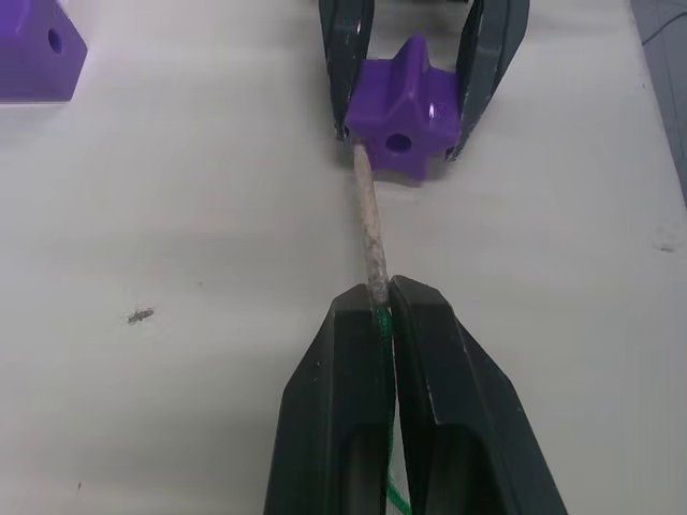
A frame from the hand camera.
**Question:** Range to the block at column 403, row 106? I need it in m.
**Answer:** About 0.110 meters.

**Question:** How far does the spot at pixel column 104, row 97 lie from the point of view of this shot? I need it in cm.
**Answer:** About 15.2 centimeters.

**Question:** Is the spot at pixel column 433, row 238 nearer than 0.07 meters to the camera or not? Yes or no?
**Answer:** No.

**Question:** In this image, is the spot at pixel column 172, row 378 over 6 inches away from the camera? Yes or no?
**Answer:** No.

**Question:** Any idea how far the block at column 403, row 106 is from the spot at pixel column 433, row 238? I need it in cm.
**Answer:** About 3.7 centimeters.

